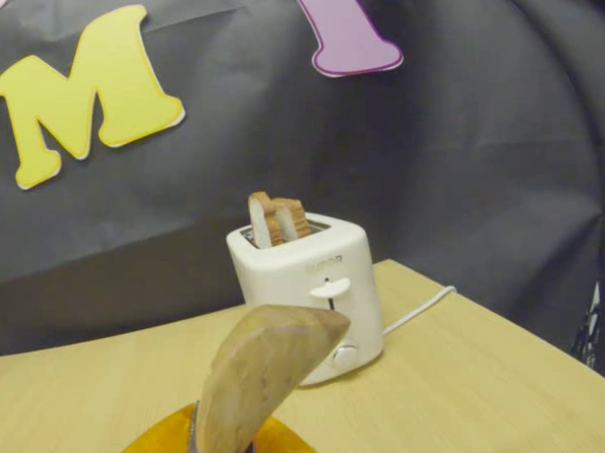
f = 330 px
- Find the distance between the toaster at pixel (314, 277) and the camera.
- Roughly 294 mm
- Find the distance between the surface at (138, 260) and the camera.
- Roughly 505 mm
- Find the distance between the surface at (324, 53) and the camera.
- Roughly 458 mm
- Find the distance between the surface at (362, 209) and the camera.
- Roughly 552 mm
- Find the distance between the surface at (421, 316) and the camera.
- Roughly 415 mm
